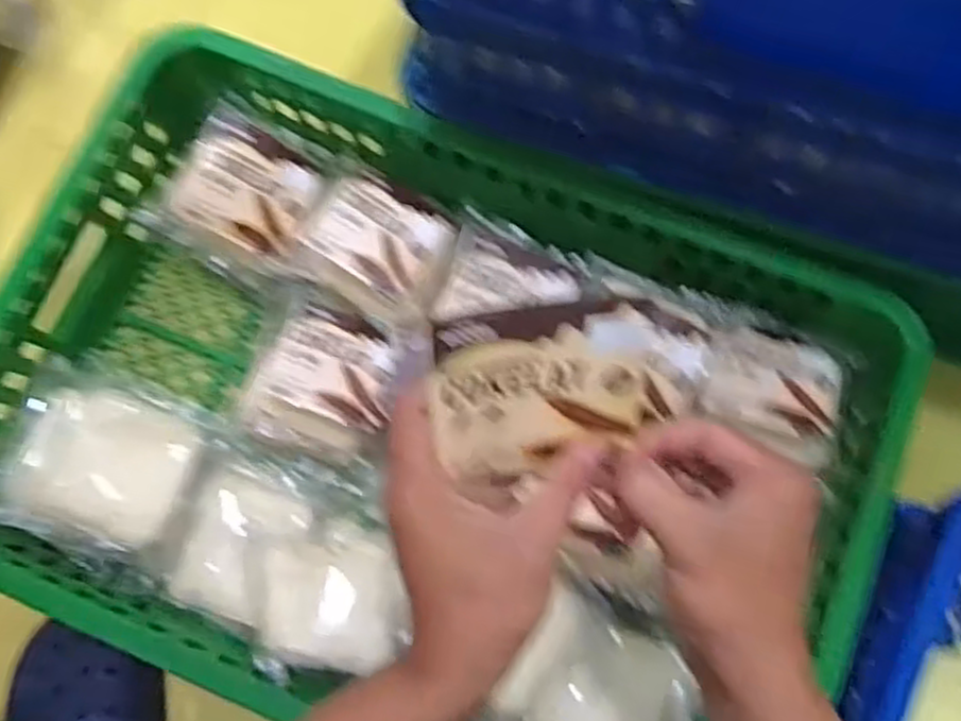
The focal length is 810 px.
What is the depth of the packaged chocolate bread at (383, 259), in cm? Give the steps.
Edges: (307, 219), (429, 293)
True size: about 11.1 cm
Size in pixels = sqrt((429 - 307)^2 + (293 - 219)^2) = 143 px
Depth = focal length * true size / size in pixels = 810 * 11.1 / 143 = 62.9 cm
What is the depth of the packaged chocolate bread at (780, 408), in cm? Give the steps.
Edges: (706, 350), (840, 420)
True size: about 11.2 cm
Size in pixels = sqrt((840 - 706)^2 + (420 - 350)^2) = 151 px
Depth = focal length * true size / size in pixels = 810 * 11.2 / 151 = 60.1 cm
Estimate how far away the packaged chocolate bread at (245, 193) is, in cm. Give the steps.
Edges: (179, 160), (300, 231)
True size: about 11.4 cm
Size in pixels = sqrt((300 - 179)^2 + (231 - 160)^2) = 140 px
Depth = focal length * true size / size in pixels = 810 * 11.4 / 140 = 66.0 cm
